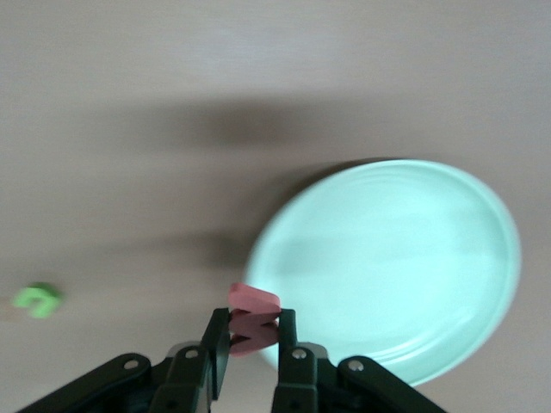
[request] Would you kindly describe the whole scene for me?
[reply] A black gripper is holding a small pinkish-red object above a plain greyish surface. A pale turquoise plate lies to the right, and a small bright green object sits on the left. The background looks rather blurry.
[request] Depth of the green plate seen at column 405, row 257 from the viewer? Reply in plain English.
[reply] 25.8 cm.
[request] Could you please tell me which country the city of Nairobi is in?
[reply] Nairobi is in Kenya.
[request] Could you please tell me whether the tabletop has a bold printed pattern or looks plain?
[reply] The tabletop looks plain, with only soft, blurry shadows across it.
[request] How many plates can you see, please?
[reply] Just one plate.
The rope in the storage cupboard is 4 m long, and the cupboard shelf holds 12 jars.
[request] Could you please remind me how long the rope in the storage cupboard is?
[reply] The rope in the storage cupboard is 4 m long.
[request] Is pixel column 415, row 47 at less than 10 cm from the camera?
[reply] no
